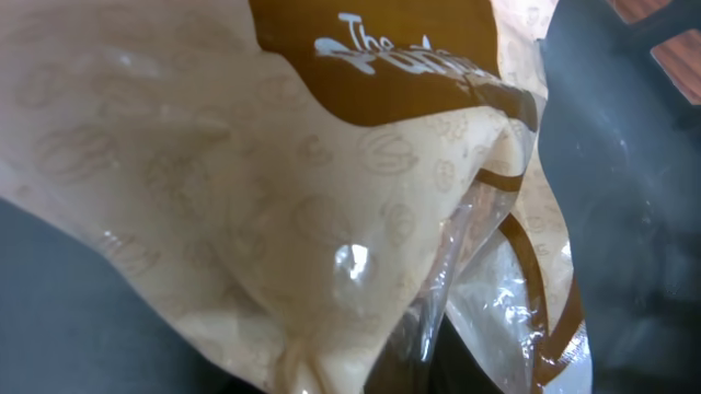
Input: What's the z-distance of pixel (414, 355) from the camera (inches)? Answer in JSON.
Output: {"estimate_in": 2.7}
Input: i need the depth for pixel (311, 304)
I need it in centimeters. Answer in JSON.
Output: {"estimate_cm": 7.1}
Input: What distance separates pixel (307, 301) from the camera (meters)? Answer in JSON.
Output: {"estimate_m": 0.070}
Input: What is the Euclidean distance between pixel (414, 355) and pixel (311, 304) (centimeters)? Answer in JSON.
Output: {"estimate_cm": 2.2}
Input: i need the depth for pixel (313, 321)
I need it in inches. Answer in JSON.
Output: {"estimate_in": 2.8}
